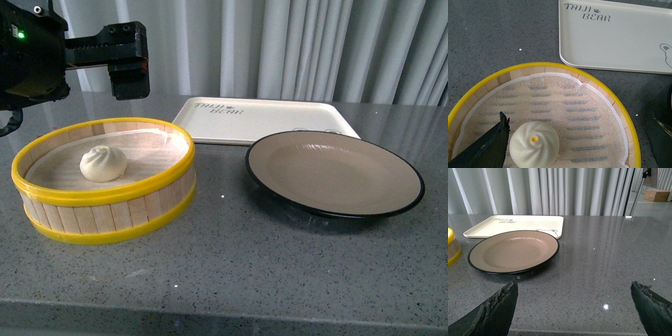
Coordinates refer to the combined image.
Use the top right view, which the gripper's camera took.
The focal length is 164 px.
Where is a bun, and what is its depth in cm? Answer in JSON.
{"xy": [534, 146], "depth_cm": 17.3}
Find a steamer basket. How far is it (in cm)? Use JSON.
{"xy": [552, 67], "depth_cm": 24.3}
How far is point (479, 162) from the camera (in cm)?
6.9
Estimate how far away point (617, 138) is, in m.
0.218
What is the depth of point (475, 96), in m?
0.204
